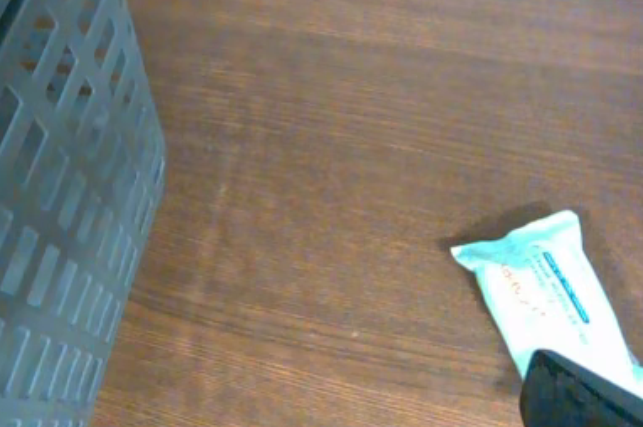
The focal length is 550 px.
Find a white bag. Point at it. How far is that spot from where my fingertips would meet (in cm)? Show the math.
Where the fingertips would meet: pixel (253, 384), depth ≈ 9.5 cm
White bag: pixel (542, 289), depth ≈ 34.3 cm
Forward = object depth - fingertip depth = 34.3 - 9.5 = 24.8 cm
Right of the fingertips ≈ 18.0 cm
Down from the fingertips ≈ 2.8 cm
Distance = √(forward² + right² + down²) = √(24.8² + 18.0² + 2.8²) = 30.8 cm
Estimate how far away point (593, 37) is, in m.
0.453
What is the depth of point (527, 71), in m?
0.448
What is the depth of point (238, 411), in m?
0.364
